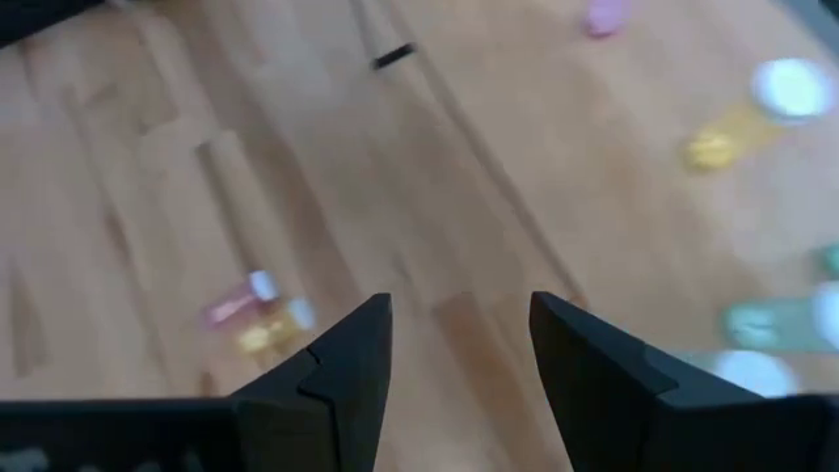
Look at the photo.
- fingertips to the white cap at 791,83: 164 mm
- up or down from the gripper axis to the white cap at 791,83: up
